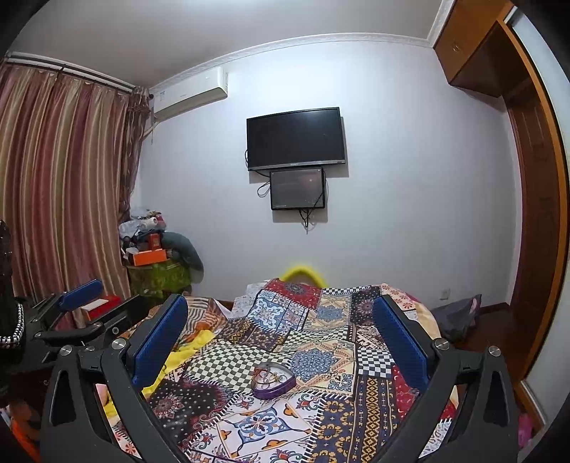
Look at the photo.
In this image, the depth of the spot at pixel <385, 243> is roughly 148.2 centimeters.
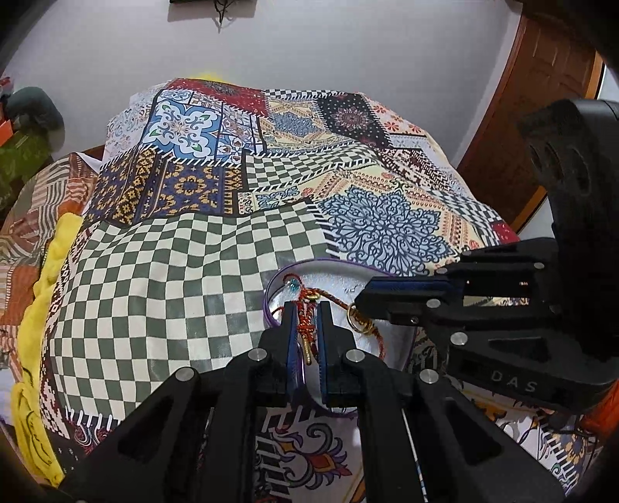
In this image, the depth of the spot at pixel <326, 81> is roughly 107.9 centimeters.
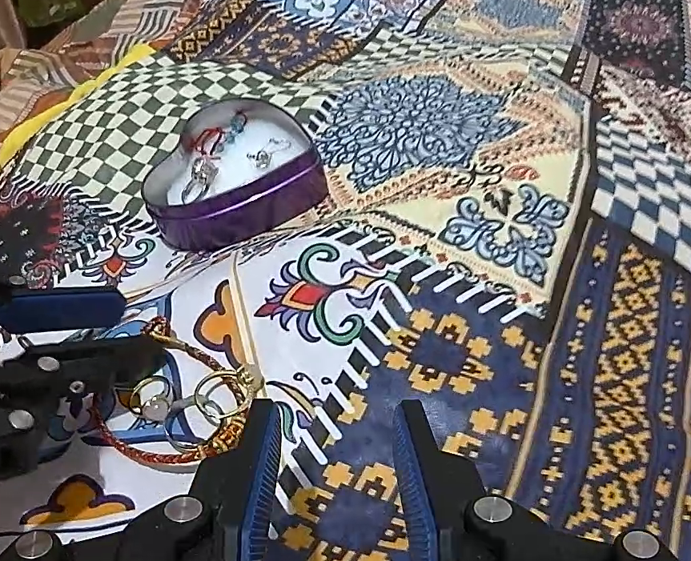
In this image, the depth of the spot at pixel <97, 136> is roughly 34.2 centimeters.
